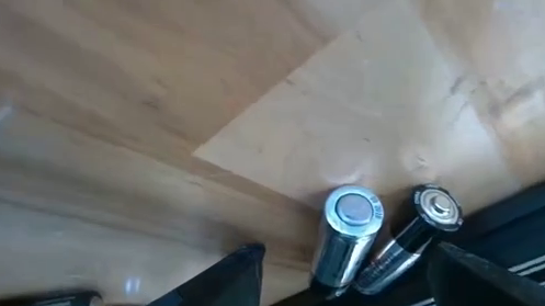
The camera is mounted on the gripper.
Query: Up or down relative to the camera picture to get the arm pointing at the silver-and-black battery at 353,212?
Result: Up
Query: Give the depth of the silver-and-black battery at 353,212 relative to the camera. Answer in centimeters.
Result: 8.6 cm
